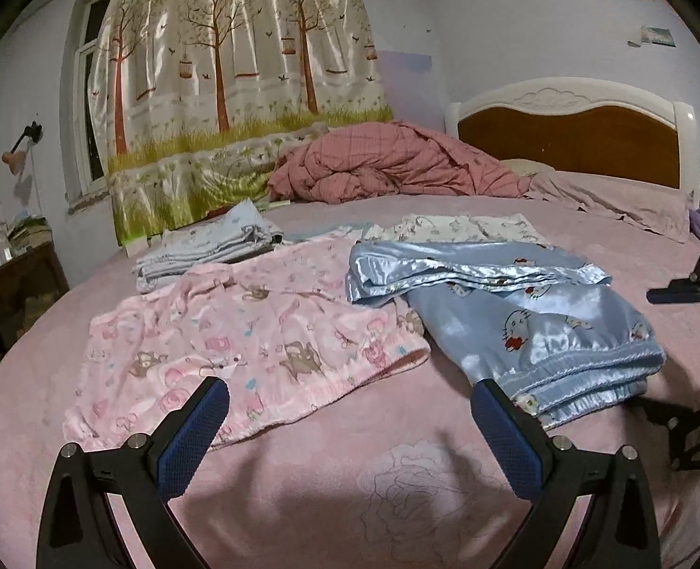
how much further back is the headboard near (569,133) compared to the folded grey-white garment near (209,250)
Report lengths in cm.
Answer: 36.2
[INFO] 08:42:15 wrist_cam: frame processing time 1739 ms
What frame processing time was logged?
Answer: The logged frame processing time was 1739 ms.
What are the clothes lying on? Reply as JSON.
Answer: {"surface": "bed"}
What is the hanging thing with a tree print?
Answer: A curtain
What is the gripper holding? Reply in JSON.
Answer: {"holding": null}
